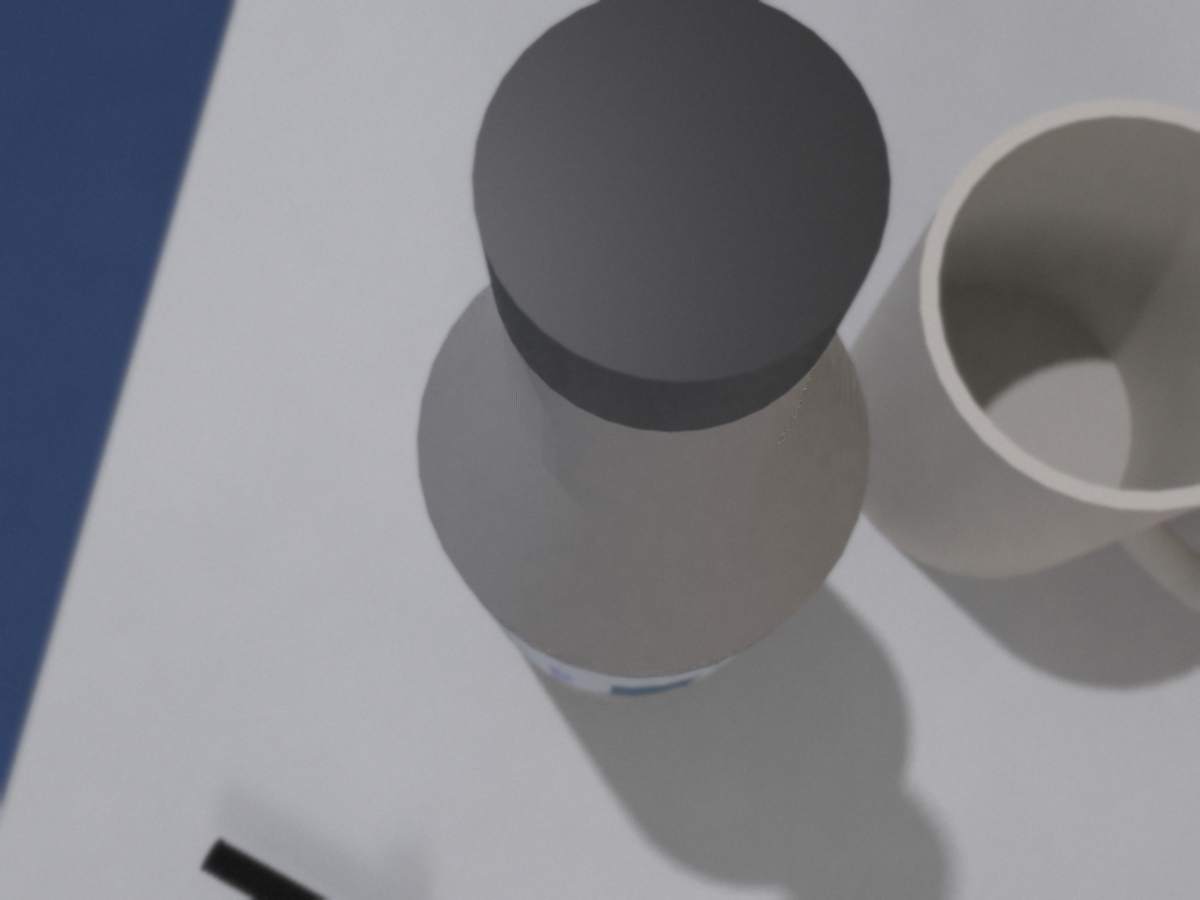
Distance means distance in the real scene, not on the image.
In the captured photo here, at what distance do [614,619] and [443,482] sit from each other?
0.091 ft

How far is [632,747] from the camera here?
1.071ft

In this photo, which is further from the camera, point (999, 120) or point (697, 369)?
point (999, 120)

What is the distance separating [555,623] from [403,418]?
161mm

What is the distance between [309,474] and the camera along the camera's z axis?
0.34 m

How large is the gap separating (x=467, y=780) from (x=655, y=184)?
238 mm

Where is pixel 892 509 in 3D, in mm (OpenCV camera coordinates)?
(61, 12, 313)

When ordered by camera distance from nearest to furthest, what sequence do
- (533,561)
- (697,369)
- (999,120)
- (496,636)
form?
(697,369) → (533,561) → (496,636) → (999,120)

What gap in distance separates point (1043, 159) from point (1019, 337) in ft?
0.26

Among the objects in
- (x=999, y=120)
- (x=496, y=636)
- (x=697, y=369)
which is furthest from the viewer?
(x=999, y=120)

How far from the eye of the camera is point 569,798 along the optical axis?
324mm

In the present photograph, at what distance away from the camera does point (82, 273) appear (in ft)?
3.41

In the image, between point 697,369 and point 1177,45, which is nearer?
point 697,369

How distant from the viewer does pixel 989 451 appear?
0.795 ft

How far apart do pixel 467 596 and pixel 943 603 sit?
0.345 ft

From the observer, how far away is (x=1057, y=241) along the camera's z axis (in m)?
0.31

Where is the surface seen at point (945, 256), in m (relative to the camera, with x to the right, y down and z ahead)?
(0.071, -0.040, 0.310)

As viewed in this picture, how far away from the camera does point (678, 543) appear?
0.16m

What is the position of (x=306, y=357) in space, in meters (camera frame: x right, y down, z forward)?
(-0.067, -0.021, 0.343)

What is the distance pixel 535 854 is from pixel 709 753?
1.70 inches

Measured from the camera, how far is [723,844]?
1.058 ft

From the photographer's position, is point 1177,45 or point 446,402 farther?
point 1177,45

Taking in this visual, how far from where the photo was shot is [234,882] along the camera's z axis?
0.31 metres
